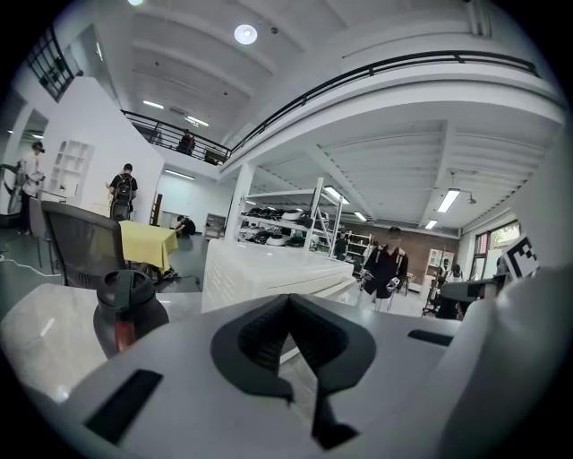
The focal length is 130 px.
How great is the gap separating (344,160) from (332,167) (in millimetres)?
263

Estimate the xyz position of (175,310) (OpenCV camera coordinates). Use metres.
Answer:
(-0.367, 0.269, 0.332)

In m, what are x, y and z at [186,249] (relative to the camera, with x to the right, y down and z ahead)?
(-2.616, 0.537, 3.075)

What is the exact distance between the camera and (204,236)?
5.156 meters

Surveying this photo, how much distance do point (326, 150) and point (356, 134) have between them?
0.640 m

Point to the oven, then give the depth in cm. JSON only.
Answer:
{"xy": [269, 269], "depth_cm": 21.8}

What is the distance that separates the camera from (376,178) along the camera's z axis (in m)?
2.540

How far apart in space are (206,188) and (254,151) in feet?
11.716

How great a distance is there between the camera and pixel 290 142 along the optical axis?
1809 millimetres

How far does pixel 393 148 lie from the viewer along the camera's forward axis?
152.1cm

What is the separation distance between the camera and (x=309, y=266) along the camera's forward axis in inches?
11.79

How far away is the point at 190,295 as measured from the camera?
447 mm

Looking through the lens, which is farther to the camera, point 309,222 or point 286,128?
point 286,128

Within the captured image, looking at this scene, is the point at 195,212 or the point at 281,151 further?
the point at 195,212

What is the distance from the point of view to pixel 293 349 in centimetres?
28.8

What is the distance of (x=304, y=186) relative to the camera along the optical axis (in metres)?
4.193

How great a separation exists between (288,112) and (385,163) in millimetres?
2165

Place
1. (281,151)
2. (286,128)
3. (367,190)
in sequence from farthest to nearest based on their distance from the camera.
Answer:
(367,190), (281,151), (286,128)
